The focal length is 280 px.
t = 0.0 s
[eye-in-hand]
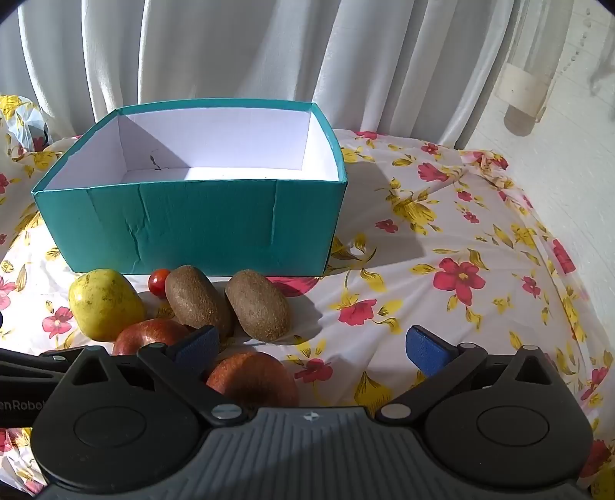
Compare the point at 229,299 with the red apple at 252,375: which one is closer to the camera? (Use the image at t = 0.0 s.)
the red apple at 252,375
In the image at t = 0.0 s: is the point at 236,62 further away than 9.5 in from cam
yes
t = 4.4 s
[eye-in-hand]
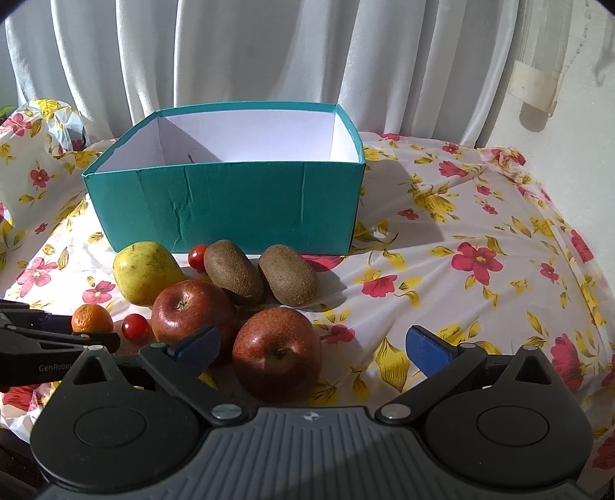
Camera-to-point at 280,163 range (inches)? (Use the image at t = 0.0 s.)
15.9 in
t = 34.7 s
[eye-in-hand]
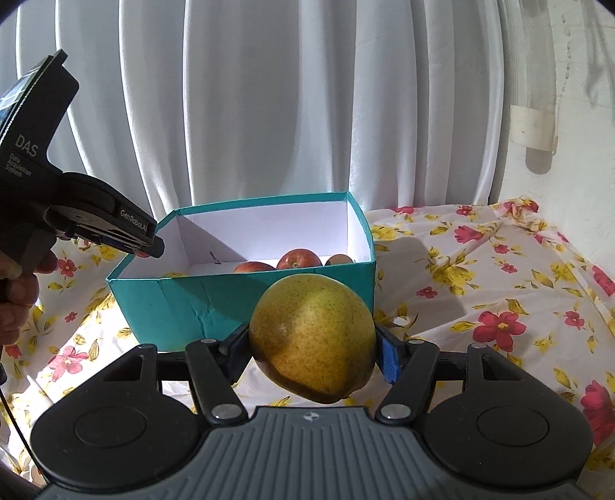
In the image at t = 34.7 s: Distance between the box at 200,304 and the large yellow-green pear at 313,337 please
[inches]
7.8 in
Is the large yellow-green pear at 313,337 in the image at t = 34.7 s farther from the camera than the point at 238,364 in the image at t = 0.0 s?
no
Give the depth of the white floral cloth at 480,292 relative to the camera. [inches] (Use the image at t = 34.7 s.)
13.9 in
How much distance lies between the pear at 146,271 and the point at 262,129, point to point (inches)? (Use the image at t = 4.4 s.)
11.1 in
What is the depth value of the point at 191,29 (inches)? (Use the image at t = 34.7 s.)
14.4 in
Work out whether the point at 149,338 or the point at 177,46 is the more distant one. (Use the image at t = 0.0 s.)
the point at 177,46
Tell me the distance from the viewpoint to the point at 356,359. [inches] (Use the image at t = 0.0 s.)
9.0 in
